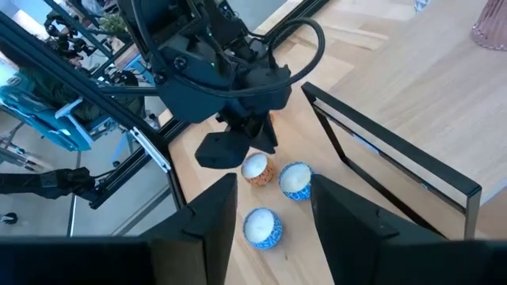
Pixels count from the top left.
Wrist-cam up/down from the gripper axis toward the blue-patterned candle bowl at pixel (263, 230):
down
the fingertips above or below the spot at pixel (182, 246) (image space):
above
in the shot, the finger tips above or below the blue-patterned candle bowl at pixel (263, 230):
above
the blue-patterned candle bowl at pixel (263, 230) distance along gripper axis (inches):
9
